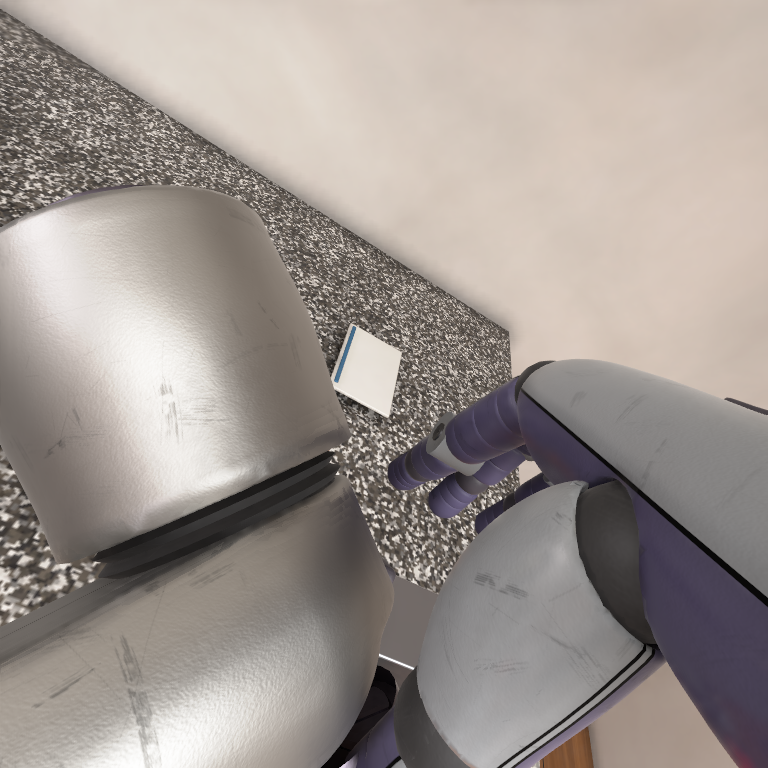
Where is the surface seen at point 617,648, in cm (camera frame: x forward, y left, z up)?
(7.1, -3.3, -3.8)

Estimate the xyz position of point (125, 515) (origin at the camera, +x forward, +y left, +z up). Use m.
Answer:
(0.090, 0.047, -0.024)

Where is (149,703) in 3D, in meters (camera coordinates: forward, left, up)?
(0.074, 0.035, -0.048)

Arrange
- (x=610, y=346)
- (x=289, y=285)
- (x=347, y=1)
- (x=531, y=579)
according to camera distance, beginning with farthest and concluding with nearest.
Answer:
(x=610, y=346) > (x=347, y=1) > (x=289, y=285) > (x=531, y=579)

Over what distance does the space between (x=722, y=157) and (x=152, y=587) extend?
0.963m

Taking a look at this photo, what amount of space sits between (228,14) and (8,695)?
0.915m

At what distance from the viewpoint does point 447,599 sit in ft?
0.292

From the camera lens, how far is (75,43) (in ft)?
2.614

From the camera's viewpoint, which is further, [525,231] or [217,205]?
[525,231]

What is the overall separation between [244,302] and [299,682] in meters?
0.073

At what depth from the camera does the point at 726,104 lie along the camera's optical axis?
72.2cm

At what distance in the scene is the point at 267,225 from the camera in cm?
80.0

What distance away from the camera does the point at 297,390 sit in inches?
4.21

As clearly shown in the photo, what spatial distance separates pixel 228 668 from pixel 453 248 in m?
0.911

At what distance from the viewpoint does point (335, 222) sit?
0.923m

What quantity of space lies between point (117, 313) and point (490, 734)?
0.317ft

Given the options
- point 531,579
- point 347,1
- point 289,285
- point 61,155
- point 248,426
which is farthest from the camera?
point 347,1

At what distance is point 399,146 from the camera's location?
82.6 centimetres

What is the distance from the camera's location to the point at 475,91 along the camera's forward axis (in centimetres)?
75.8

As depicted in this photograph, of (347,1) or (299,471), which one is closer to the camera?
(299,471)

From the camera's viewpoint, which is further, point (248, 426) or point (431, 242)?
point (431, 242)

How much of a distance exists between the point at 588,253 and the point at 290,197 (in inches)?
21.49

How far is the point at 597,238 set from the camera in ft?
2.874
